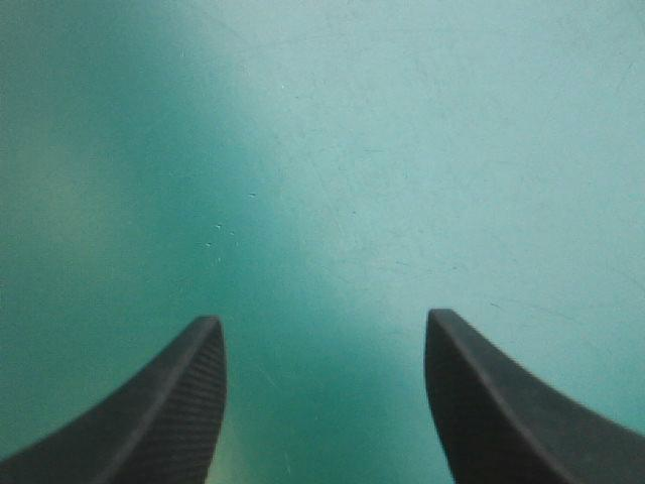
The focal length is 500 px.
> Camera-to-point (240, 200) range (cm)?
32.4 centimeters
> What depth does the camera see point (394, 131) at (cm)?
32.7 centimeters
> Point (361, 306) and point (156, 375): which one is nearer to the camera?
point (156, 375)
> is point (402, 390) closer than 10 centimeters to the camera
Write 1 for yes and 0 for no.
0
